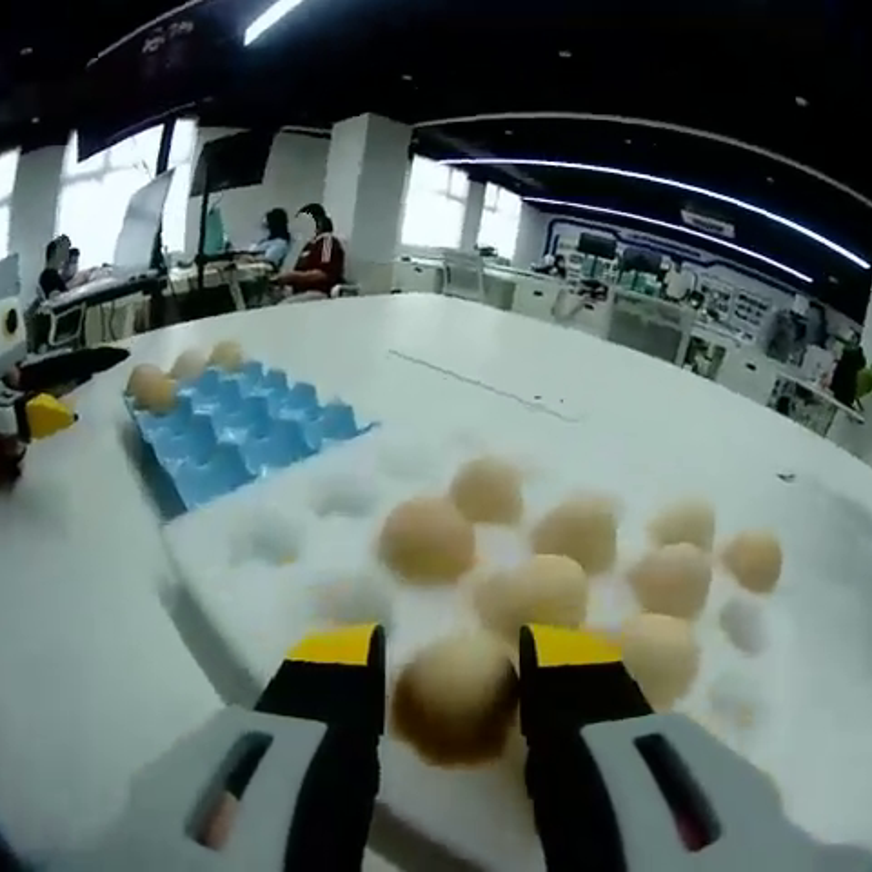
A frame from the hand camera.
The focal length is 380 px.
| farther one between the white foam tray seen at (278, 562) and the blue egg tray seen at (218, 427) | the blue egg tray |
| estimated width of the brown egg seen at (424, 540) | 0.042 meters |
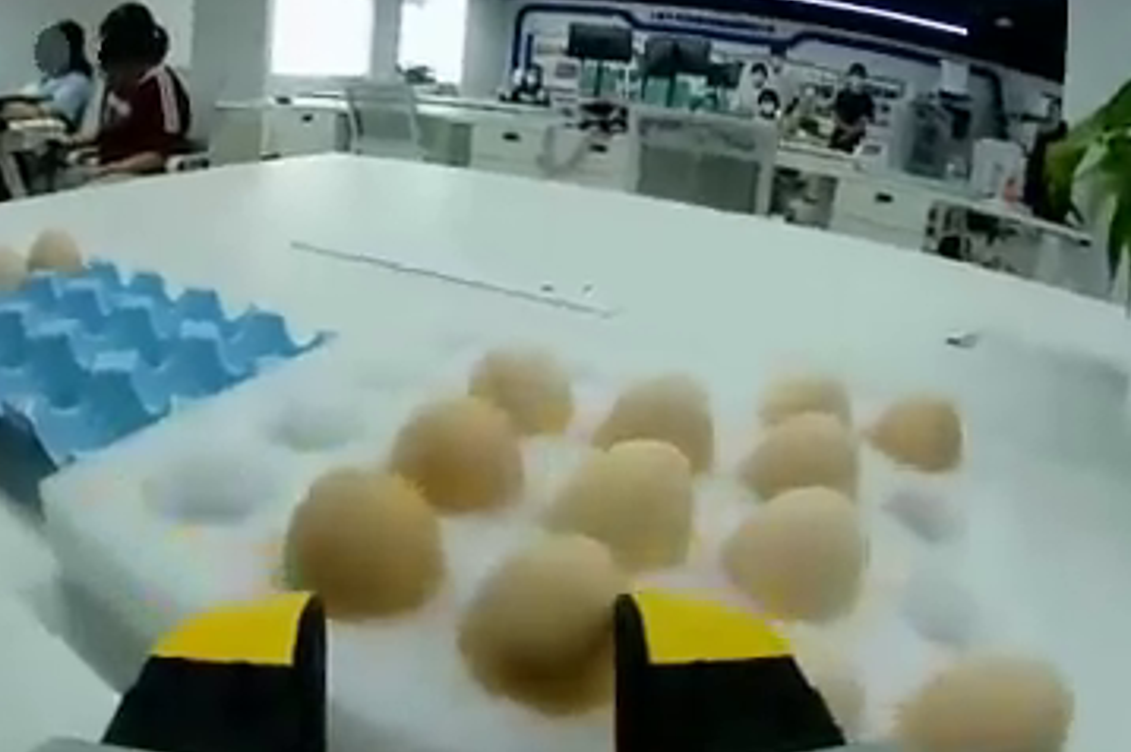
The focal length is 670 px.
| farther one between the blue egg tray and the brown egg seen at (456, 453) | the blue egg tray |
